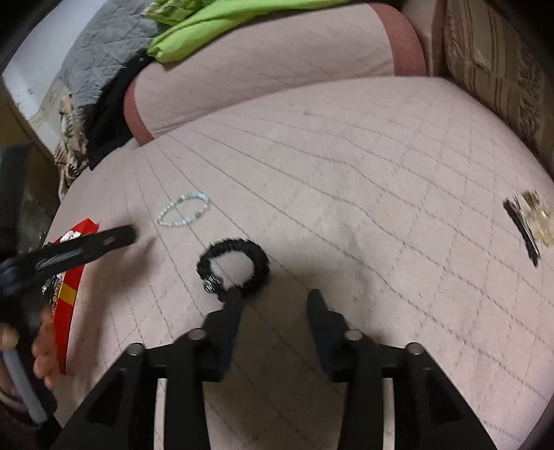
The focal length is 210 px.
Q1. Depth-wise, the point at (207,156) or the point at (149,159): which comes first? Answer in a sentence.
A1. Of the two, the point at (207,156) and the point at (149,159), the one nearest the camera is the point at (207,156).

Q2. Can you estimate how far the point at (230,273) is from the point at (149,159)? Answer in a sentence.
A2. As the crow flies, the point at (149,159) to the point at (230,273) is 34.7 cm.

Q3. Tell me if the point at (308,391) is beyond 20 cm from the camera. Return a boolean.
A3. false

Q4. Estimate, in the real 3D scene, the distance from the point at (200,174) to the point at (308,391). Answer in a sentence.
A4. The straight-line distance between the point at (200,174) and the point at (308,391) is 24.8 cm.

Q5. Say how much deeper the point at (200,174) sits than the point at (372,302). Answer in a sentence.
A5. The front-to-back separation from the point at (372,302) back to the point at (200,174) is 13.1 cm.

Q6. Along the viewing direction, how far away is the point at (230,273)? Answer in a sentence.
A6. The range from the camera to the point at (230,273) is 15.8 cm.

